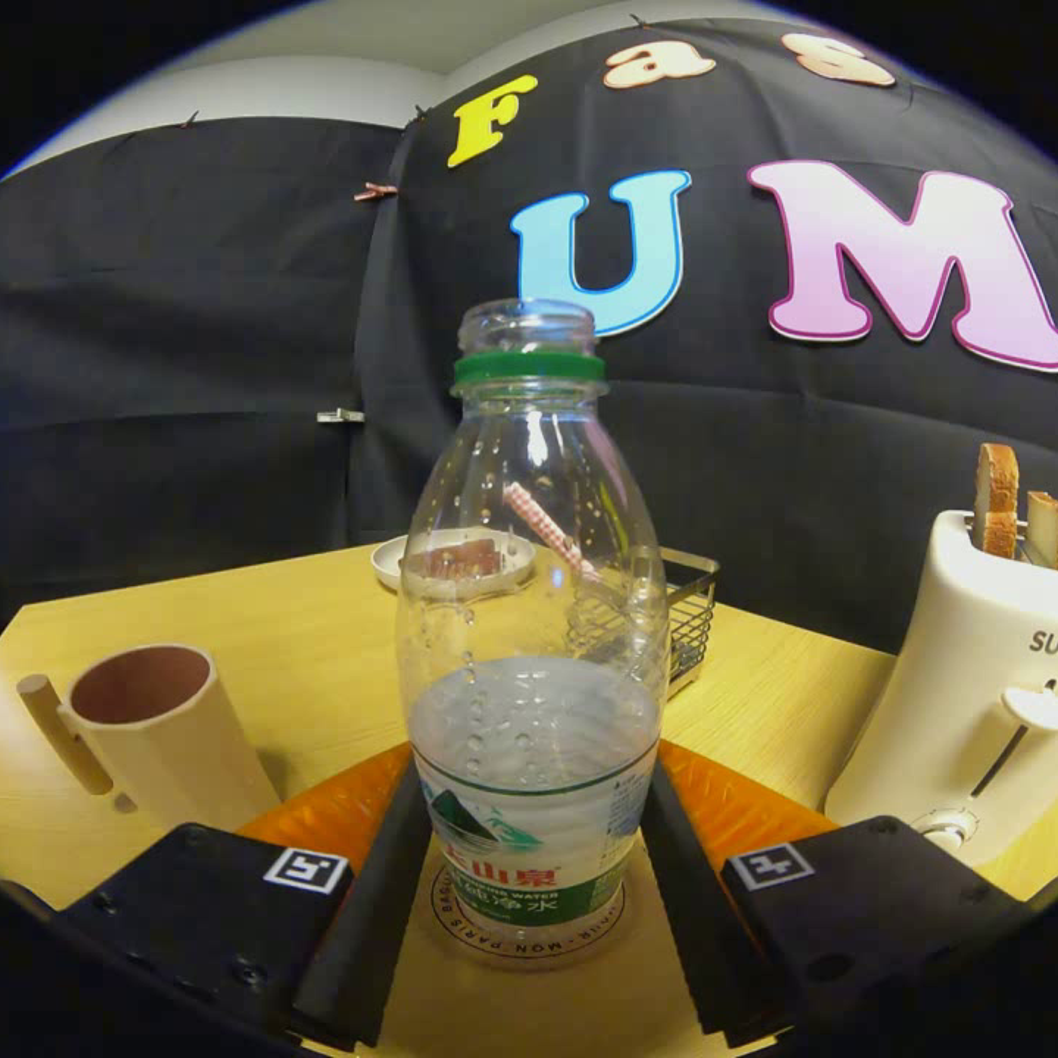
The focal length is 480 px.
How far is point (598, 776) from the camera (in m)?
0.091
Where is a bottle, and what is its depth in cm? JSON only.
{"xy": [535, 607], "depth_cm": 8.9}
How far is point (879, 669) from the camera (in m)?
0.309
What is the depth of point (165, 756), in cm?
12.5
